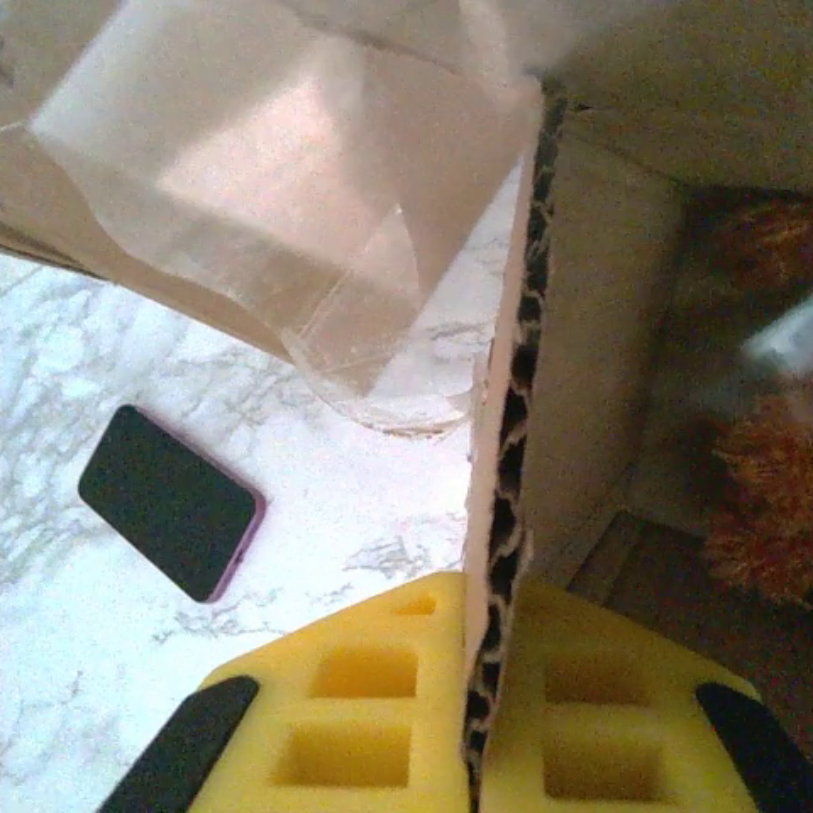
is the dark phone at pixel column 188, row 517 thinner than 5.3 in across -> Yes
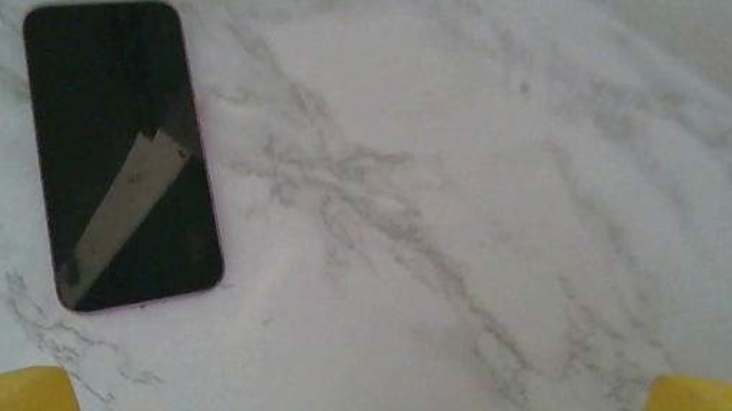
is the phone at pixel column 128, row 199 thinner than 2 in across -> No
